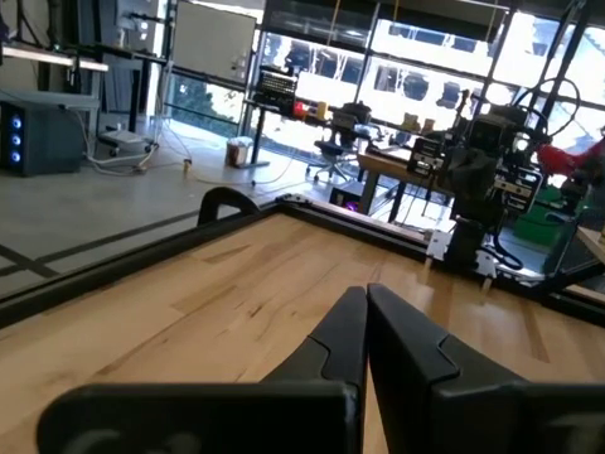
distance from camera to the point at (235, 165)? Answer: 15.3 feet
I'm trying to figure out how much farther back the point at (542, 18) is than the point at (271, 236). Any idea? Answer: 9.6 feet
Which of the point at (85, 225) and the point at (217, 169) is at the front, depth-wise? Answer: The point at (85, 225)
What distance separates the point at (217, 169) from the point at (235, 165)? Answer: 0.9 feet
